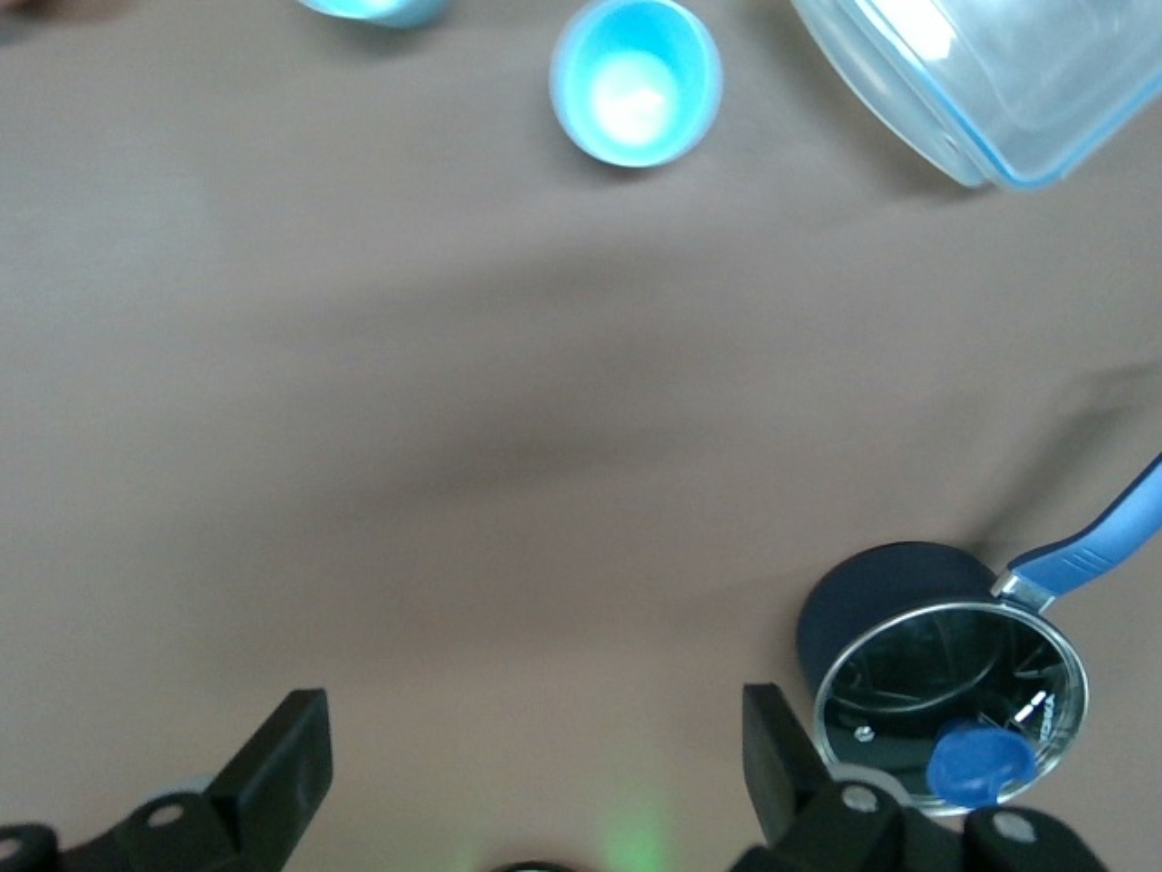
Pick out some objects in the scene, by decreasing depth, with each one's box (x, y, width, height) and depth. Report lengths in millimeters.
1. blue saucepan: [797, 456, 365, 358]; 469 mm
2. light blue cup: [550, 0, 173, 167]; 406 mm
3. clear plastic container: [793, 0, 369, 189]; 345 mm

